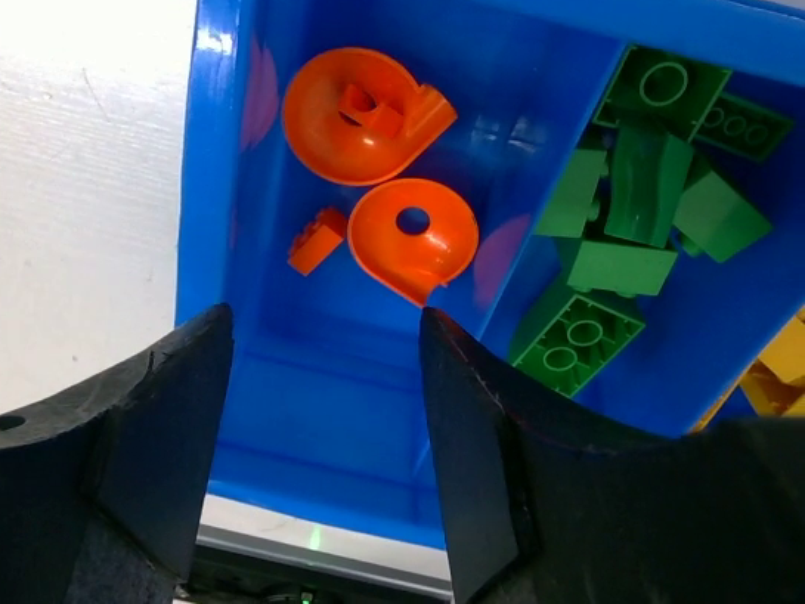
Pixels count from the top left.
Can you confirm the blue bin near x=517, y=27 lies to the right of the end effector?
Yes
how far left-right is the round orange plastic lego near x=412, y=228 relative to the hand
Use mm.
For the round orange plastic lego near x=412, y=228: 32 mm to the right.
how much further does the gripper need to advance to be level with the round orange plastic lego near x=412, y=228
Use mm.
About 69 mm along the axis.
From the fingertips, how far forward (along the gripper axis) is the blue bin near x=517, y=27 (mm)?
Close to 92 mm.
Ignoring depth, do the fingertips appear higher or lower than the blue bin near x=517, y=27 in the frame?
In the frame, the fingertips appear lower than the blue bin near x=517, y=27.
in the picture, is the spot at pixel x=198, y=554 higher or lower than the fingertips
In the picture, the spot at pixel x=198, y=554 appears lower than the fingertips.
